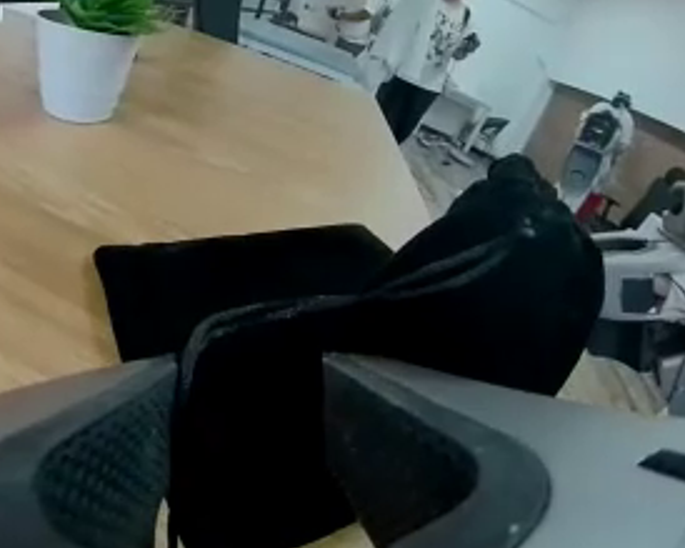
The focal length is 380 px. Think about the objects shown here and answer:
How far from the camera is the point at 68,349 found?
0.507ft

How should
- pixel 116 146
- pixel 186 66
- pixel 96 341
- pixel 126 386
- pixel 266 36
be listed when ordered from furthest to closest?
1. pixel 266 36
2. pixel 186 66
3. pixel 116 146
4. pixel 96 341
5. pixel 126 386

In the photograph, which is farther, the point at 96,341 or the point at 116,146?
the point at 116,146

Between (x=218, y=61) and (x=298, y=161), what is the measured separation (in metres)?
0.475

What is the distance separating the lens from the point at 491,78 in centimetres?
468.3

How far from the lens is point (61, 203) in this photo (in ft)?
0.692

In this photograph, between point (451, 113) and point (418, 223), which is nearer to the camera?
point (418, 223)

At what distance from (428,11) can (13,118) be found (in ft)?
5.714

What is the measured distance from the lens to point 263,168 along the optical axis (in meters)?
0.386

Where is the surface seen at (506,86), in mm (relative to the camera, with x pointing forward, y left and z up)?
(4732, -2353, 2418)

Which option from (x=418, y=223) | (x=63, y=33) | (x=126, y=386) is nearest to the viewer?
(x=126, y=386)

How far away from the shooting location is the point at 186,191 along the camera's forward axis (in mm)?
293

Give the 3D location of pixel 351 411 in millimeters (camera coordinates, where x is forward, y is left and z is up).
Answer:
(95, -3, -34)

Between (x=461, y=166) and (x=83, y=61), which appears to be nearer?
(x=83, y=61)

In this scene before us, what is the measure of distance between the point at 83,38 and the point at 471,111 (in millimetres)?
5469

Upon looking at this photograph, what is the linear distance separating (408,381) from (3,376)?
16.6cm

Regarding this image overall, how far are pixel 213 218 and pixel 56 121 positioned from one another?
7.75 inches

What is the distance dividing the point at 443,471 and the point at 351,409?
29 millimetres

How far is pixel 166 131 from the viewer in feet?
1.172

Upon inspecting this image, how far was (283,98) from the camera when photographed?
0.661 m

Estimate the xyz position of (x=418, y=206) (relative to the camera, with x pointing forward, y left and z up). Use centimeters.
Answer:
(49.9, -10.1, 8.6)

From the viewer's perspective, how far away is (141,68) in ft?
1.568

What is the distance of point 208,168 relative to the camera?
336 millimetres
